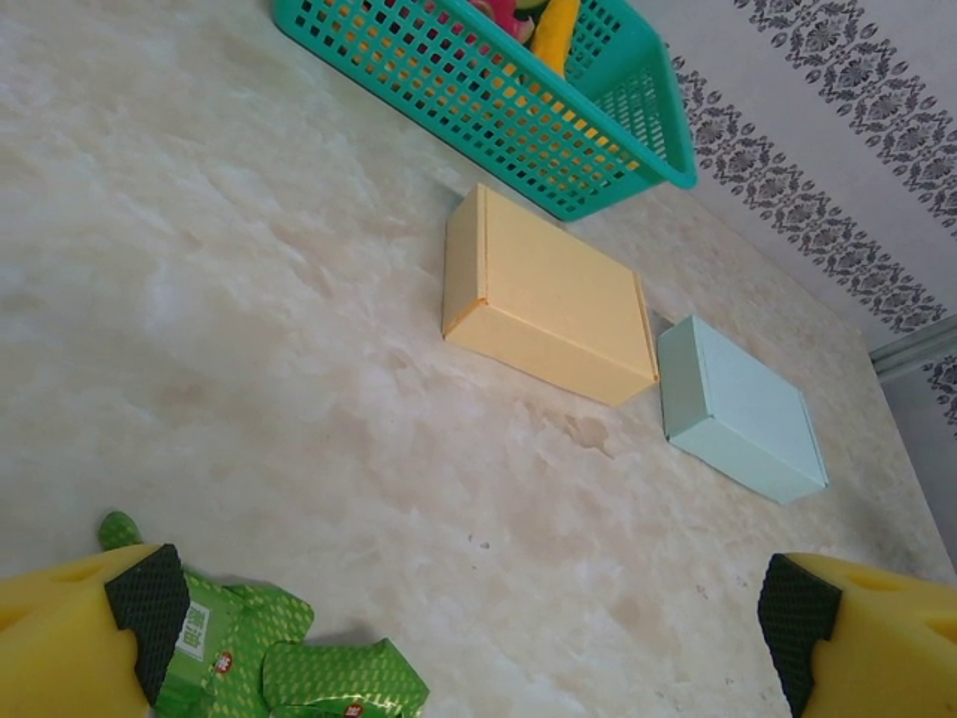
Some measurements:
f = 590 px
**Question:** The orange box at pixel [546, 295] is on the left or the right of the end effector?
**Answer:** right

**Question:** Distance from the end of the fingers to the light blue box at pixel [740, 409], please. Roughly is fine.
**Answer:** around 16in

**Question:** The orange box at pixel [546, 295]: how far in front of the fingers, along the direction the hand points? Roughly is fine.
**Answer:** around 11in

